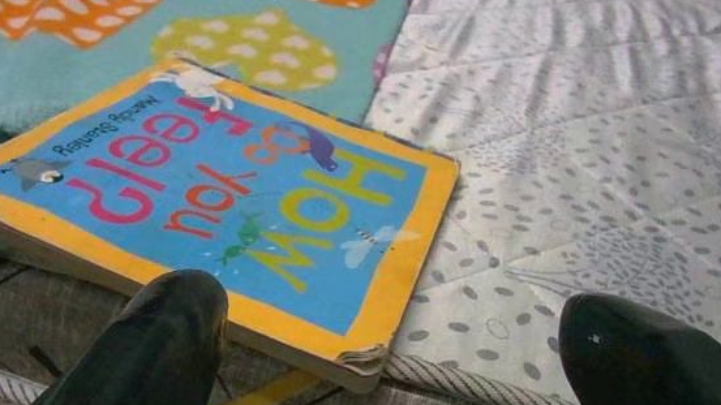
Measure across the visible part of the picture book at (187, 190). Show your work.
Real size ≈ 19.0 cm
Edge pixels: (34, 129), (416, 281)
Apparent size = √((416 − 34)² + (281 − 129)²) = 411 px
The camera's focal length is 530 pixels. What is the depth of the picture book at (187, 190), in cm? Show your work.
Distance from the camera = focal length × real size ÷ apparent size = 530 × 19.0 ÷ 411 = 24.5 cm
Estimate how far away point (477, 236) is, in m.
0.268
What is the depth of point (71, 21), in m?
0.374
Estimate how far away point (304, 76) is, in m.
0.363
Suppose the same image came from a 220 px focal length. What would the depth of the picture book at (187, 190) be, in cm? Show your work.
Distance from the camera = focal length × real size ÷ apparent size = 220 × 19.0 ÷ 411 = 10.2 cm
